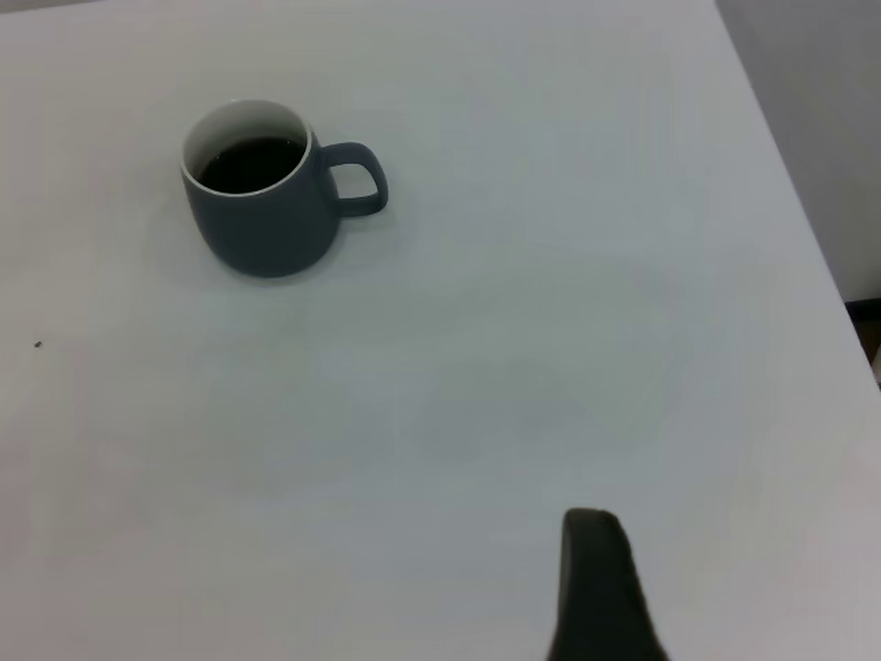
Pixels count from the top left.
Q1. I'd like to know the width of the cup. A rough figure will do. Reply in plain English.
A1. The span of the cup from edge to edge is 4 in.

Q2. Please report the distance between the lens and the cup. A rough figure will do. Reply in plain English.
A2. The z-distance from the camera to the cup is 20 in.

